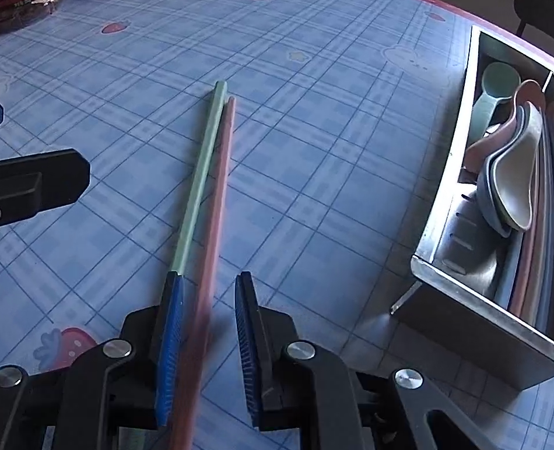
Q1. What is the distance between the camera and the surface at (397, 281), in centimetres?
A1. Estimated at 15.1 cm.

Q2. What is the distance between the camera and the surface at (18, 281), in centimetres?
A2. Estimated at 12.7 cm.

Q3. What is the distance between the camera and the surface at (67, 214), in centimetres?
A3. Estimated at 15.1 cm.

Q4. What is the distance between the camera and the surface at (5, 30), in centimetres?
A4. Estimated at 27.0 cm.

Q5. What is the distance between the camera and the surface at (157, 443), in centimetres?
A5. Estimated at 10.3 cm.

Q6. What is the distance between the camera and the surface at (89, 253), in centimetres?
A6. Estimated at 14.2 cm.

